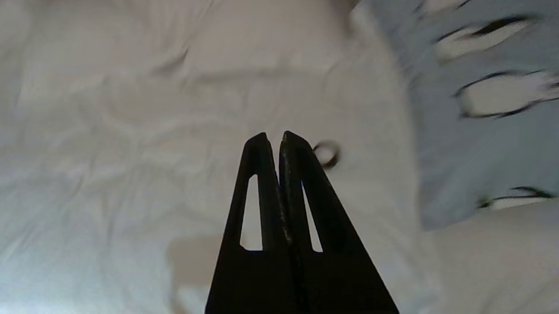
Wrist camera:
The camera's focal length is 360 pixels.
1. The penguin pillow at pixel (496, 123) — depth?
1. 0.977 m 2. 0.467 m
2.
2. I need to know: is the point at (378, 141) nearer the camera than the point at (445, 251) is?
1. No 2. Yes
1.
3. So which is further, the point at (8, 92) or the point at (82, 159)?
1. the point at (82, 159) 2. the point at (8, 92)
2.
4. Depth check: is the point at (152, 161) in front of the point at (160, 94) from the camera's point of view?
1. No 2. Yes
2.
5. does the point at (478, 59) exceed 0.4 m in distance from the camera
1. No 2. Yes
2.
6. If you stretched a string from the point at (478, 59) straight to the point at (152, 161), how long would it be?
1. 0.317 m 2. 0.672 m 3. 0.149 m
2.
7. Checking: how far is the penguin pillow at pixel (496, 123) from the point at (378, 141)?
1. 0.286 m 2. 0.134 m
1.
